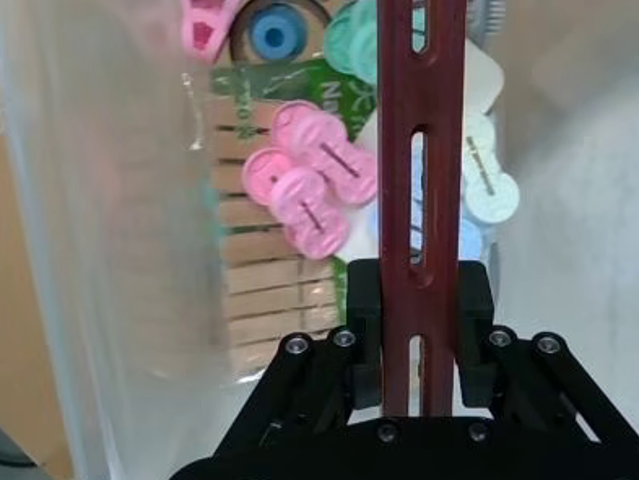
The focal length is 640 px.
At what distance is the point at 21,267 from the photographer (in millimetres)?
446

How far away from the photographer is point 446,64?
143mm

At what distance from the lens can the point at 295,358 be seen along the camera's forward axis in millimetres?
150

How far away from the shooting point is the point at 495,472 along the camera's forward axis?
0.11 metres

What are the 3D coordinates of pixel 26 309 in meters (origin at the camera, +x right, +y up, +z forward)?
(-0.199, -0.047, 0.454)

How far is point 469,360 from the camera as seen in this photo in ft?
0.49

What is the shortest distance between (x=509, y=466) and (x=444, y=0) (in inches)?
3.84

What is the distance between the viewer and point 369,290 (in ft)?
0.53

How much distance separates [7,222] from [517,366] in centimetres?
38.8

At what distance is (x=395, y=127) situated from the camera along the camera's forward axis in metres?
0.15

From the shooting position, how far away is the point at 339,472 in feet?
0.38

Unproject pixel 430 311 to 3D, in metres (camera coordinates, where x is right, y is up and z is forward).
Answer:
(0.028, -0.018, 0.160)

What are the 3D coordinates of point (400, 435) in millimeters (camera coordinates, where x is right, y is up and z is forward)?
(16, -37, 122)

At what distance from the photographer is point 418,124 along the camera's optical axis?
0.15 metres

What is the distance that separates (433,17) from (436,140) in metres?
0.03
